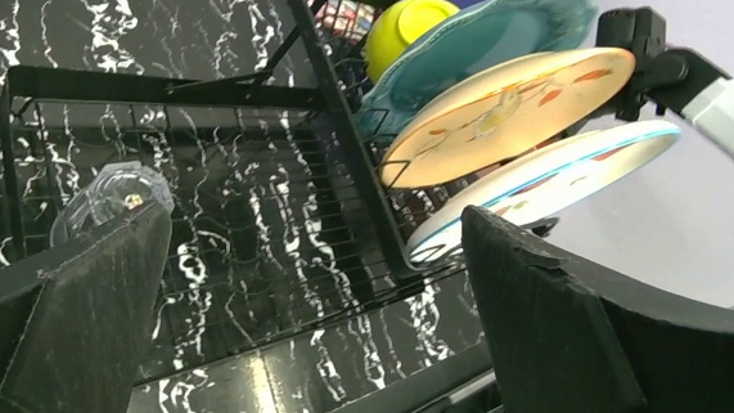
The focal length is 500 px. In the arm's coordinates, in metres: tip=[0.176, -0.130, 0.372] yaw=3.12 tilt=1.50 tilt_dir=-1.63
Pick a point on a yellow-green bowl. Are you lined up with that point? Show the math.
Yellow-green bowl: at (413, 16)
Spot straight below the gripper: (70, 396)
Error right in the picture: about 0.155 m
Error up in the picture: about 0.291 m
Picture right, in the arm's axes = (cos(yaw), sin(yaw)) = (cos(3.12), sin(3.12)) = (-1.000, 0.022)
Picture up, in the arm's axes = (-sin(yaw), cos(yaw)) = (-0.022, -1.000)
Move = error right * picture right + error up * picture up = 0.155 * (-1.000, 0.022) + 0.291 * (-0.022, -1.000) = (-0.161, -0.288) m
Goal = tip + move = (0.176, -0.130) + (-0.161, -0.288) = (0.015, -0.418) m
Distance to move = sqrt((-0.161)^2 + (-0.288)^2) = 0.330 m
Lined up (within 0.02 m)? 0.330 >= 0.02, so no
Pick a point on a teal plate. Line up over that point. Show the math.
Teal plate: at (523, 22)
Spot straight below the gripper: (70, 396)
Error right in the picture: about 0.191 m
Error up in the picture: about 0.231 m
Picture right, in the arm's axes = (cos(yaw), sin(yaw)) = (cos(3.12), sin(3.12)) = (-1.000, 0.022)
Picture up, in the arm's axes = (-sin(yaw), cos(yaw)) = (-0.022, -1.000)
Move = error right * picture right + error up * picture up = 0.191 * (-1.000, 0.022) + 0.231 * (-0.022, -1.000) = (-0.196, -0.227) m
Goal = tip + move = (0.176, -0.130) + (-0.196, -0.227) = (-0.020, -0.357) m
Distance to move = sqrt((-0.196)^2 + (-0.227)^2) = 0.300 m
Already lined up (within 0.02 m)? 0.300 >= 0.02, so no
